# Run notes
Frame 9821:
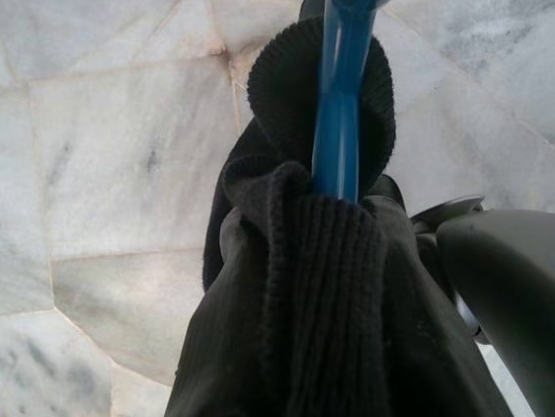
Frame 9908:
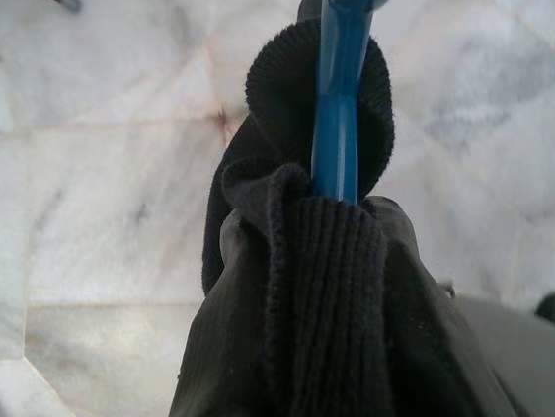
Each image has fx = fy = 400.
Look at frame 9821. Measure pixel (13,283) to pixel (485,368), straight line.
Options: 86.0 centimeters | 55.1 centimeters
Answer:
86.0 centimeters
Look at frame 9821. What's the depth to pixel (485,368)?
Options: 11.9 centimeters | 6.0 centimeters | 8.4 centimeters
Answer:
8.4 centimeters
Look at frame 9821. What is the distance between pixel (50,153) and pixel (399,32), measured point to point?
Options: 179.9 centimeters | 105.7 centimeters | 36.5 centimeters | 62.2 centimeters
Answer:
62.2 centimeters
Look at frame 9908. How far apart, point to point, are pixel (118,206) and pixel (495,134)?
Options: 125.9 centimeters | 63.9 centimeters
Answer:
63.9 centimeters
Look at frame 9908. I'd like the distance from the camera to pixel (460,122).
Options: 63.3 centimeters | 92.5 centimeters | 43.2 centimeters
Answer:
63.3 centimeters
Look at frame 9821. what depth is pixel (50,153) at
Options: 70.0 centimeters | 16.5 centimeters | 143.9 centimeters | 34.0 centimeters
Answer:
70.0 centimeters
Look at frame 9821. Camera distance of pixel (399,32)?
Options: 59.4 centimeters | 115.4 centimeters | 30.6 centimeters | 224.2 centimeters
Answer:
59.4 centimeters
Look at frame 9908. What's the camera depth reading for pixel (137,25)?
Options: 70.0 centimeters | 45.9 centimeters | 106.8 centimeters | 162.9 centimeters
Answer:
70.0 centimeters
